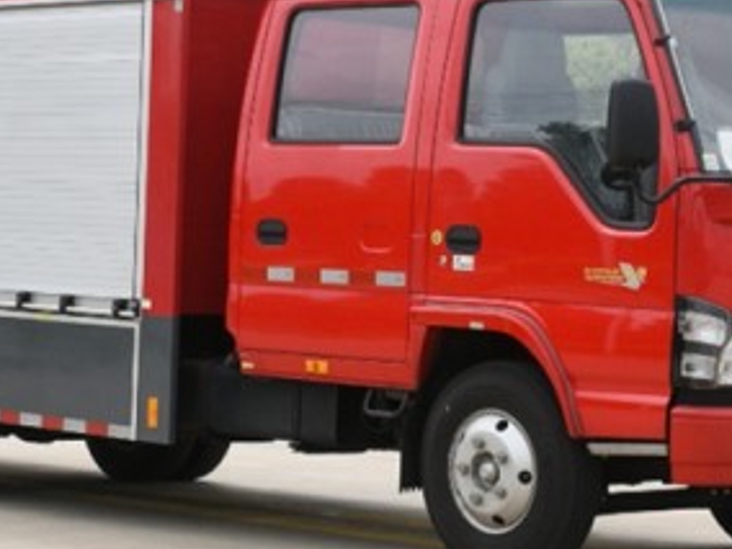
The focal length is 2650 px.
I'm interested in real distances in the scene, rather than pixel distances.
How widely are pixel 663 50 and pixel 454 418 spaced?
187cm

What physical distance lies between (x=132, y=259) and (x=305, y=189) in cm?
117

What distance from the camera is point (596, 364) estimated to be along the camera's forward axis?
10.9 m

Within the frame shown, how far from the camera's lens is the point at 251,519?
1377cm

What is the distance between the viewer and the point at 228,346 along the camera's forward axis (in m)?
13.0

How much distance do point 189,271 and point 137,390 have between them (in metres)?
0.63

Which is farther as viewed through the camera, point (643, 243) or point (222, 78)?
point (222, 78)

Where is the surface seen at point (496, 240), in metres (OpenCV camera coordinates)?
(0.56, -0.14, 11.31)

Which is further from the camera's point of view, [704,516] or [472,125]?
[704,516]

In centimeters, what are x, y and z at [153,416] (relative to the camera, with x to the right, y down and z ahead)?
(-102, 68, 1274)

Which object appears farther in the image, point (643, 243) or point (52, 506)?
point (52, 506)

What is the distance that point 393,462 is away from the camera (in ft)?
58.1

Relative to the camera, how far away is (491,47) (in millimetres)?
11484

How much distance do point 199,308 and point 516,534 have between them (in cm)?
232

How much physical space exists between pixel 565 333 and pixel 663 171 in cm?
82

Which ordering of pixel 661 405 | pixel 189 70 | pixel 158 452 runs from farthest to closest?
1. pixel 158 452
2. pixel 189 70
3. pixel 661 405

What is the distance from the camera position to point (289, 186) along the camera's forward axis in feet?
40.0

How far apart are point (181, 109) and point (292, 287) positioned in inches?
42.4

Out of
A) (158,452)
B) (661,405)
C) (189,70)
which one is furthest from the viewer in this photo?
(158,452)

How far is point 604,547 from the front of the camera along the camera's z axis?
12760mm

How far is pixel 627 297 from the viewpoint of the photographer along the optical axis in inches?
426

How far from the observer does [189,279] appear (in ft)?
41.8

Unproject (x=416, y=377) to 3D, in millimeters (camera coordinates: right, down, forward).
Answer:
(222, 455, 11718)
